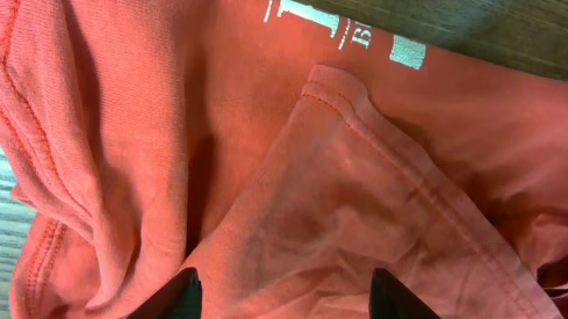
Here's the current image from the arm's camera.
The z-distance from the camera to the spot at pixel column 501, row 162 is 181 millimetres.
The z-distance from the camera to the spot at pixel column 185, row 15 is 122 millimetres.
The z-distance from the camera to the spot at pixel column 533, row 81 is 165 millimetres.
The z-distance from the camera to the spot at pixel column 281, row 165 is 146 millimetres.
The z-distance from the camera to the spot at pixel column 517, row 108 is 169 millimetres.
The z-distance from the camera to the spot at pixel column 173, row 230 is 144 millimetres.
